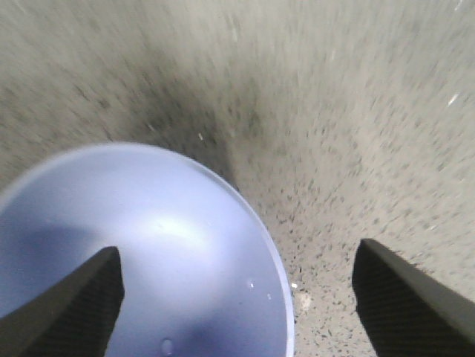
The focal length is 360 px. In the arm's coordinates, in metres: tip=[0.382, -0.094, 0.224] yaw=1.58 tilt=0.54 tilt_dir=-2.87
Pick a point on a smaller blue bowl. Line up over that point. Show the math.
Smaller blue bowl: pixel (133, 245)
Going straight down, the gripper lands at: (259, 256)
Offset right in the image ≈ -0.081 m
Offset up in the image ≈ 0.006 m
Image right, in the arm's axes = (cos(yaw), sin(yaw)) = (cos(1.58), sin(1.58)) = (-0.009, 1.000)
Image up, in the arm's axes = (-sin(yaw), cos(yaw)) = (-1.000, -0.009)
Move = offset right × image right + offset up × image up = -0.081 × (-0.009, 1.000) + 0.006 × (-1.000, -0.009) = (-0.005, -0.081) m
Target = tip + move = (0.382, -0.094) + (-0.005, -0.081) = (0.377, -0.175) m
Length of the move = √((-0.005)² + (-0.081)²) = 0.081 m
Lined up to begin with (within 0.02 m)? 0.081 ≥ 0.02, so no
